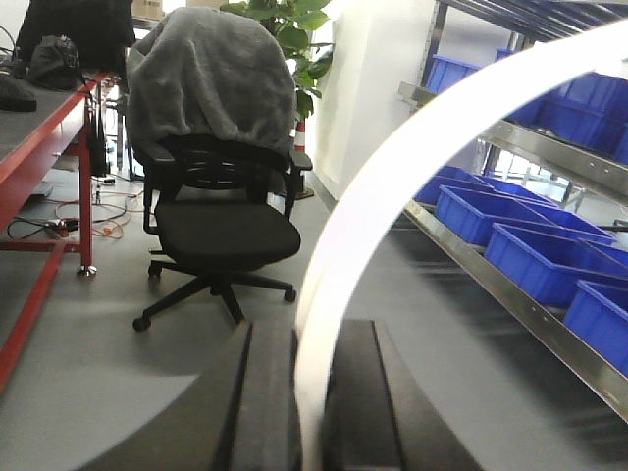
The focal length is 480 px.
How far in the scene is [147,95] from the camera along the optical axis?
5.856 ft

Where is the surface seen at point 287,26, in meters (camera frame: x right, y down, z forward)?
(-0.086, -1.082, 2.929)

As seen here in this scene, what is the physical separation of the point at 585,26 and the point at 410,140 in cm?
229.2

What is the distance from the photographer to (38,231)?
7.527ft

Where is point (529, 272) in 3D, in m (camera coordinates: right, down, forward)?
(0.792, 0.208, 1.756)

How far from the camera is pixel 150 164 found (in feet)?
5.575

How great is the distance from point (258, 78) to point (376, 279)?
107.6cm

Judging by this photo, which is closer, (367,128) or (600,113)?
(600,113)

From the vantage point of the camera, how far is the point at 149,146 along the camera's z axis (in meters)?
1.667

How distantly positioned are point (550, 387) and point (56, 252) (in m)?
1.896

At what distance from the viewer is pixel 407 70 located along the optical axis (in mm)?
2720

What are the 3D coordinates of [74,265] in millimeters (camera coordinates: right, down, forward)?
(-950, 221, 2109)

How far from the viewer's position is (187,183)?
6.373 feet

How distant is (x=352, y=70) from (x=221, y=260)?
66.03 inches

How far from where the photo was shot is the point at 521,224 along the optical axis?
212.0 centimetres

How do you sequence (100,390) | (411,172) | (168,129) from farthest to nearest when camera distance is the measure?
(168,129) > (100,390) > (411,172)

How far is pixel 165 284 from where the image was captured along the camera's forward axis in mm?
2086

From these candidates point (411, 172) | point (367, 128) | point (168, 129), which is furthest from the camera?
point (367, 128)

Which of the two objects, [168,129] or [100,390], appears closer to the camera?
[100,390]

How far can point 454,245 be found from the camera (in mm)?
2123

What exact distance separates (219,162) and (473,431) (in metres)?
1.286

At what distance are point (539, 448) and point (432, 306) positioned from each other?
758 millimetres
